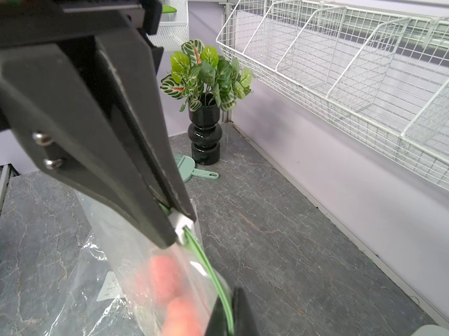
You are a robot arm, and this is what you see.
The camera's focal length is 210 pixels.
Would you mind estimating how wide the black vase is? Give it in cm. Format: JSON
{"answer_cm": 9.8}

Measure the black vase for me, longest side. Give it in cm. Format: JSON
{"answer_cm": 20.1}

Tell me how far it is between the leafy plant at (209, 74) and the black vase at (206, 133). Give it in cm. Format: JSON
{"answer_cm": 16.2}

